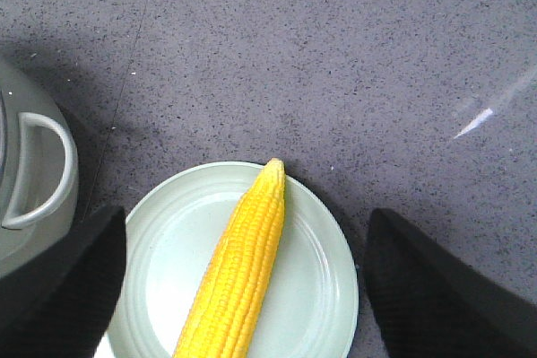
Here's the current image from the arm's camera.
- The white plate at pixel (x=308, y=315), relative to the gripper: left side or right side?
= right
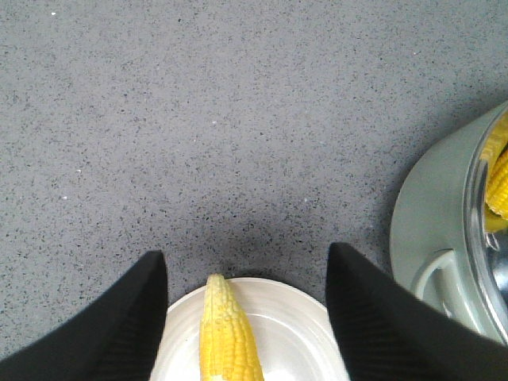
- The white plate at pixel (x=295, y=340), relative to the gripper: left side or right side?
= right
